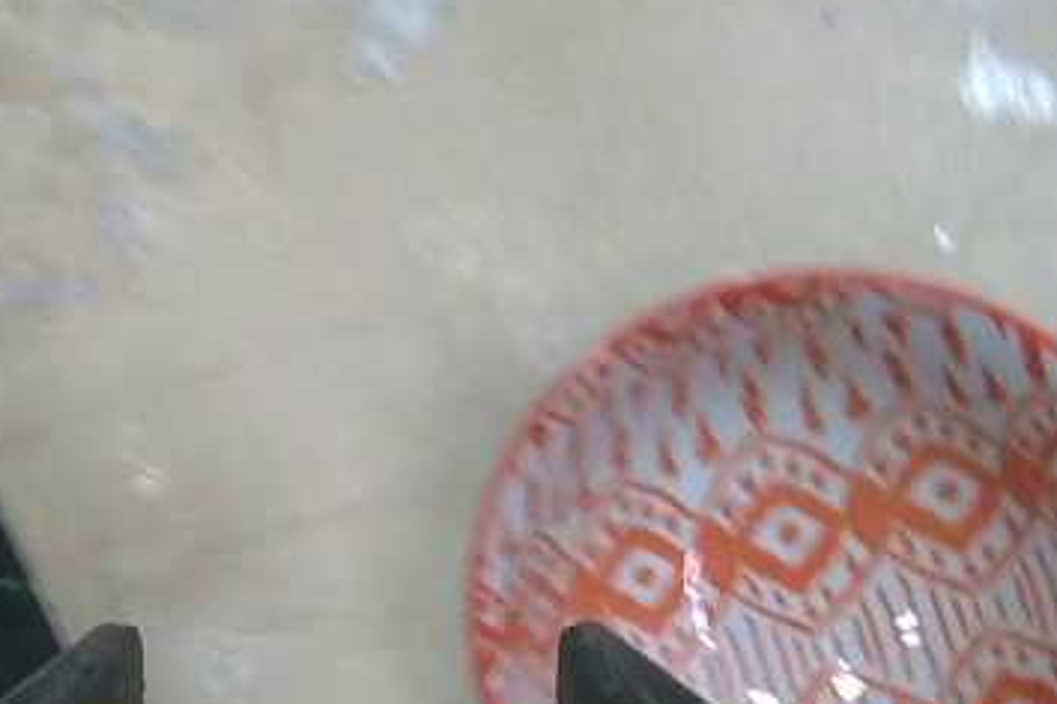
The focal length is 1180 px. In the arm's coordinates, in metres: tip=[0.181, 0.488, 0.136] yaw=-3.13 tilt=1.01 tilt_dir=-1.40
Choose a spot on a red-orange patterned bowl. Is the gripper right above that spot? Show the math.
Red-orange patterned bowl: at (897, 535)
Going straight down, the gripper lands at: (483, 645)
Offset right in the picture ≈ 0.086 m
Offset up in the picture ≈ 0.022 m
Picture right, in the arm's axes = (cos(yaw), sin(yaw)) = (cos(-3.13), sin(-3.13)) = (-1.000, -0.012)
Picture up, in the arm's axes = (-sin(yaw), cos(yaw)) = (0.012, -1.000)
Move = offset right × picture right + offset up × picture up = 0.086 × (-1.000, -0.012) + 0.022 × (0.012, -1.000) = (-0.086, -0.023) m
New position = tip + move = (0.181, 0.488) + (-0.086, -0.023) = (0.095, 0.465) m
Length of the move = √((-0.086)² + (-0.023)²) = 0.089 m
Lined up (within 0.02 m)? 0.089 ≥ 0.02, so no
